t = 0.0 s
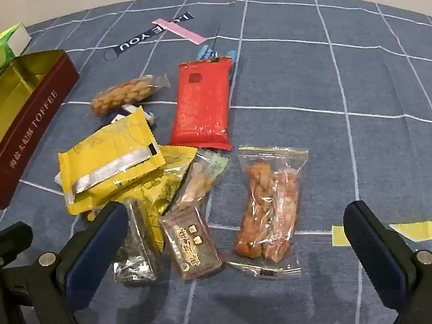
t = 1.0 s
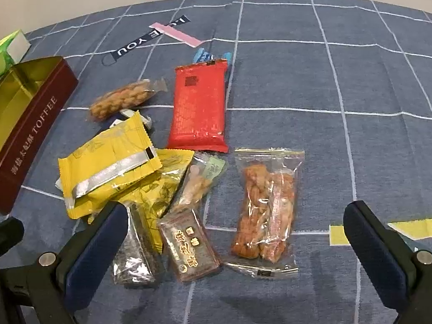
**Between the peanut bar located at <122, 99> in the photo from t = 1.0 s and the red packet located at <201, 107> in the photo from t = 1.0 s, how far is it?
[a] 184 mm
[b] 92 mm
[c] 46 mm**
b

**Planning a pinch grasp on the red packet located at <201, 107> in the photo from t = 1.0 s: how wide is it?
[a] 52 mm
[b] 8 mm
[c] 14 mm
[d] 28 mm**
a

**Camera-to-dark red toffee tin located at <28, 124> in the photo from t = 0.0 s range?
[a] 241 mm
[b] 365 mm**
a

